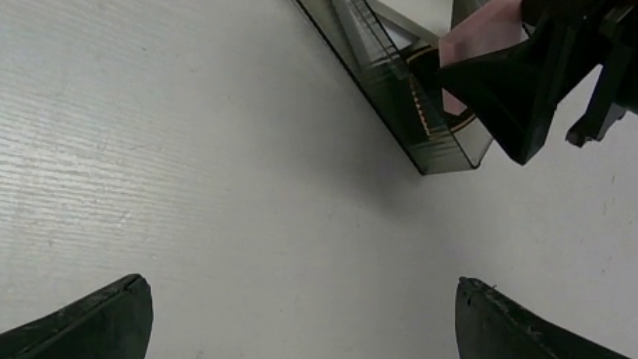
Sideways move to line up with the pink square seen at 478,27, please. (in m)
Close to 0.099 meters right.
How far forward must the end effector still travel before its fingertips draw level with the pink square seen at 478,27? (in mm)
Approximately 223 millimeters.
